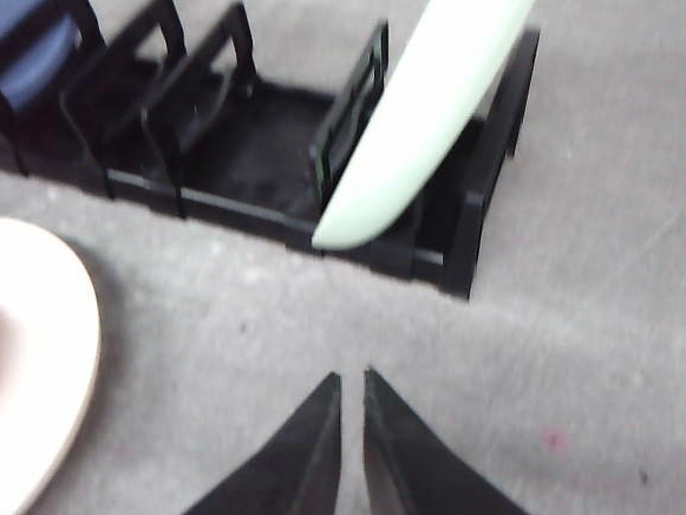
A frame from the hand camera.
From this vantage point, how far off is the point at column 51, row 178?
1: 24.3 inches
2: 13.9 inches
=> 2: 13.9 inches
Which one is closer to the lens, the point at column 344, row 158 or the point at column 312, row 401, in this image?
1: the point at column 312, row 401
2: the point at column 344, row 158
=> 1: the point at column 312, row 401
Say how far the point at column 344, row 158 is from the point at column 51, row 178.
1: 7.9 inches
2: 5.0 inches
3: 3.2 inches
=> 1: 7.9 inches
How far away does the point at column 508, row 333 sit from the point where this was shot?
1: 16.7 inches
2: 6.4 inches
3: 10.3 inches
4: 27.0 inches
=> 3: 10.3 inches
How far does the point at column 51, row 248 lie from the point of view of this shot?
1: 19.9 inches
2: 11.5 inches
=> 2: 11.5 inches
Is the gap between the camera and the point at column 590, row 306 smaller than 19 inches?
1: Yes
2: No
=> 1: Yes
